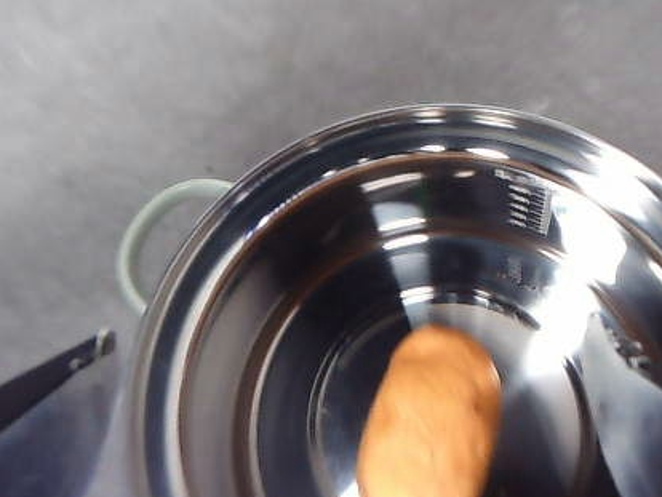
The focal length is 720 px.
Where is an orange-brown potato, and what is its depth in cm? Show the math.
Position in the image: (434, 417)
Endpoints: (367, 424), (490, 459)
Apparent size = √((490 − 367)² + (459 − 424)²) = 128 px
Real size ≈ 5.1 cm
Distance = focal length × real size / apparent size = 720 × 5.1 / 128 = 28.7 cm
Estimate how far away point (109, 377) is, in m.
0.12
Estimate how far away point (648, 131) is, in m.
0.44
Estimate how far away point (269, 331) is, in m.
0.35
